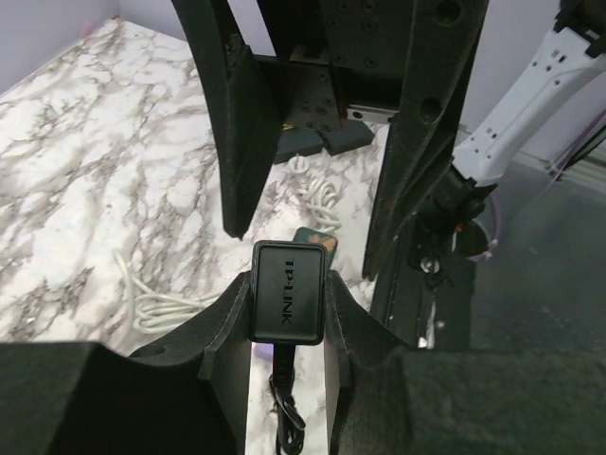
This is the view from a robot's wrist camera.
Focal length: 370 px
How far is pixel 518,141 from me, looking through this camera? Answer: 45.9cm
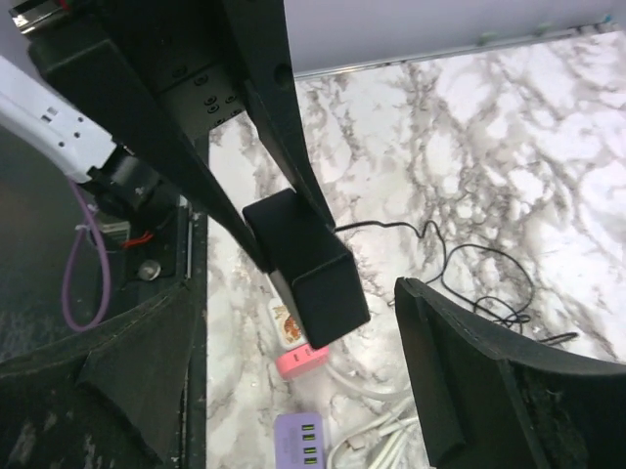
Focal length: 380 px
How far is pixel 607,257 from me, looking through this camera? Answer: 47.8cm
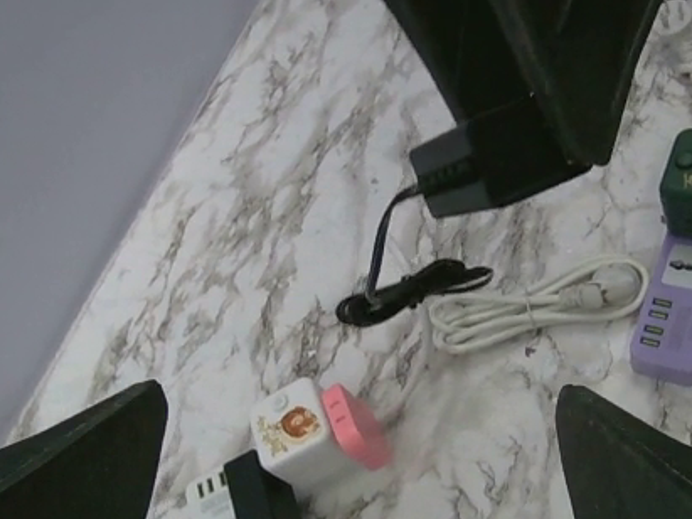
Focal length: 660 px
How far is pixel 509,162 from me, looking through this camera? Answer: 18.2cm
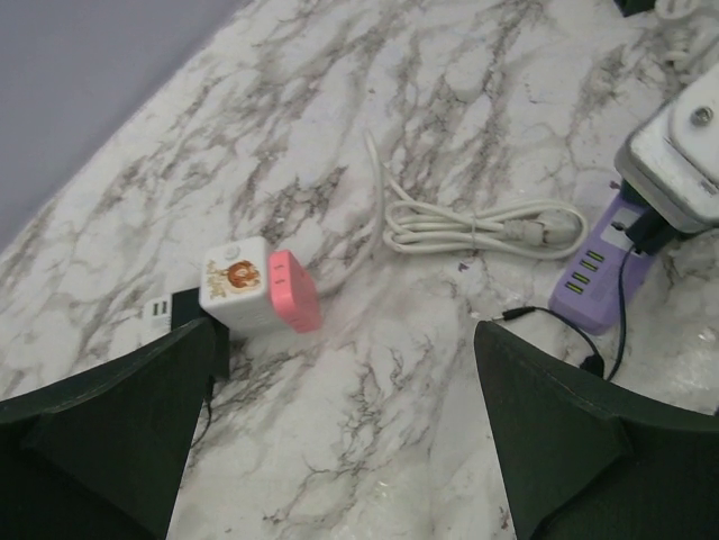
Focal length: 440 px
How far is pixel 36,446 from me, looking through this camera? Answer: 6.8cm
